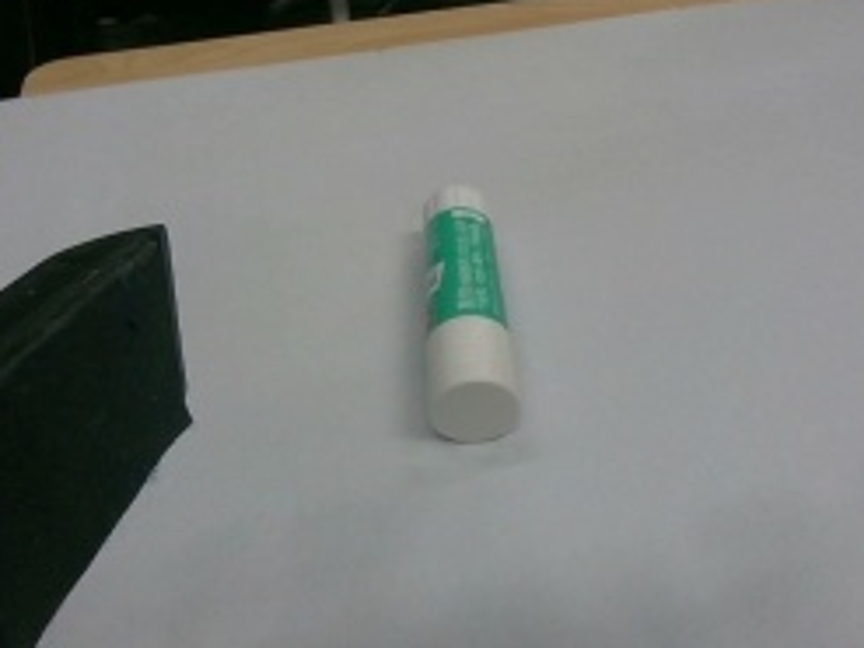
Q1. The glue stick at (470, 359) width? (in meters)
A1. 0.023m

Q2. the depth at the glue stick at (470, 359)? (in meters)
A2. 0.211m

